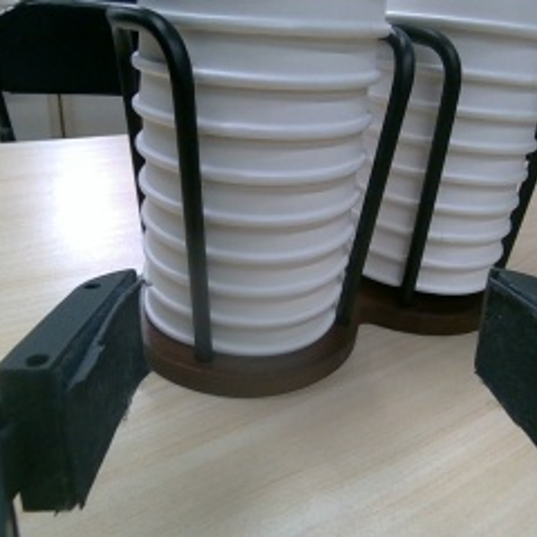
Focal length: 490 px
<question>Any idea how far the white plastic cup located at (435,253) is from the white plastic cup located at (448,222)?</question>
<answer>About 1.6cm.</answer>
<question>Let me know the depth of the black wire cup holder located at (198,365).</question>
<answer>Around 18.6cm.</answer>
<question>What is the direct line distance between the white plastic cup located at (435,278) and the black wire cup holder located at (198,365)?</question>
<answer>Around 11.8cm.</answer>
